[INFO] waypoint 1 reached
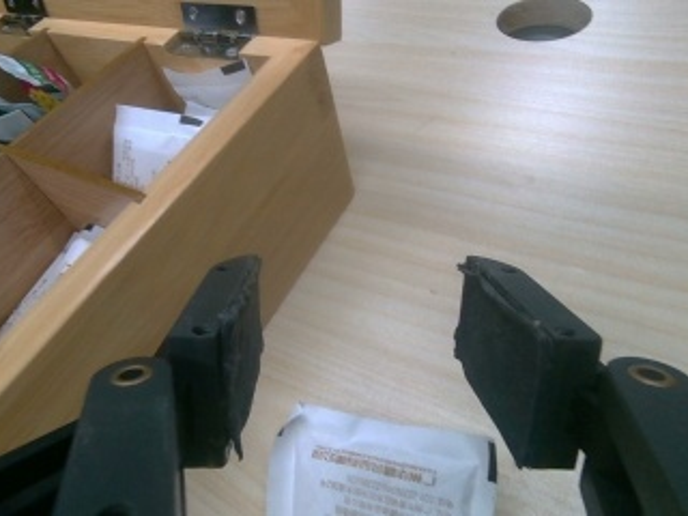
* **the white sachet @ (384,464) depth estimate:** 13.1cm.
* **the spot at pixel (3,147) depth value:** 15.1cm.
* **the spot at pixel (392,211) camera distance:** 20.4cm.
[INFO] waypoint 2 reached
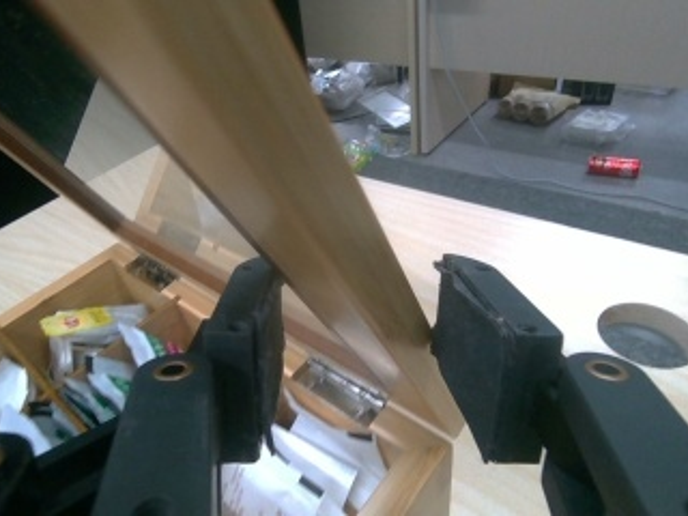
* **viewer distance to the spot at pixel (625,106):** 182.1cm.
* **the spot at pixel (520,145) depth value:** 168.9cm.
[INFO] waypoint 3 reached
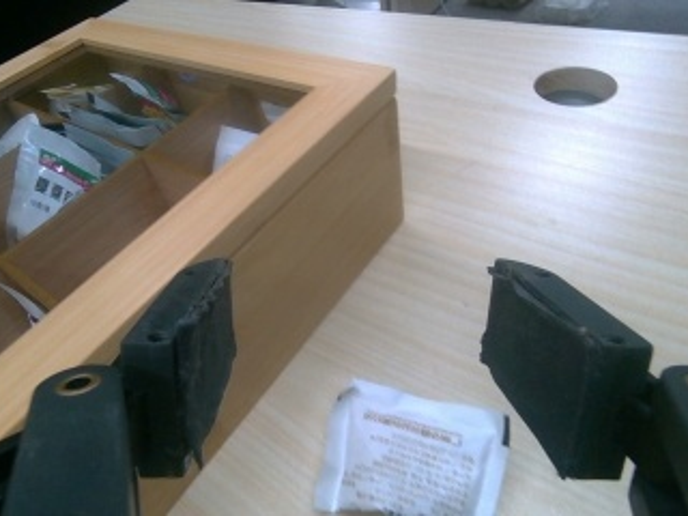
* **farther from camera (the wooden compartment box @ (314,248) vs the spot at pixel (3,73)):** The spot at pixel (3,73).
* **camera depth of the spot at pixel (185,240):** 14.2cm.
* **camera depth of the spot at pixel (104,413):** 5.9cm.
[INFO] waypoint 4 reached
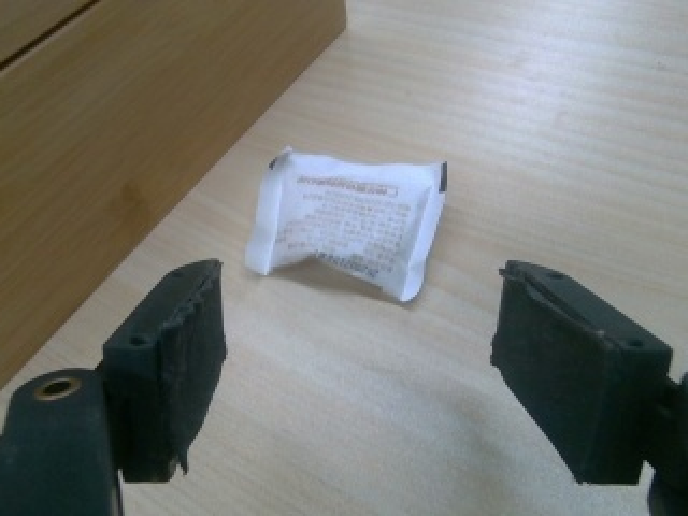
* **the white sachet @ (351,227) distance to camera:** 15.1cm.
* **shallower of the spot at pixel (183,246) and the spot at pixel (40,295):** The spot at pixel (40,295).
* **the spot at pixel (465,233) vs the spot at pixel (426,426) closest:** The spot at pixel (426,426).
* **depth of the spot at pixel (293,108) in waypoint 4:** 20.5cm.
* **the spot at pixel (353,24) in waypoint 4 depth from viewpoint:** 23.6cm.
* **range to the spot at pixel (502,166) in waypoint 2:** 159.0cm.
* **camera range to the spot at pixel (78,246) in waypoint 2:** 41.7cm.
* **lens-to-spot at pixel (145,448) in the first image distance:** 5.2cm.
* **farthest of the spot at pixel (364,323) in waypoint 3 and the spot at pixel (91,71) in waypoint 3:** The spot at pixel (91,71) in waypoint 3.
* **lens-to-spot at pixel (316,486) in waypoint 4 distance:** 12.3cm.
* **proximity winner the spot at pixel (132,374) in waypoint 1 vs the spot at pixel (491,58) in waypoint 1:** The spot at pixel (132,374) in waypoint 1.
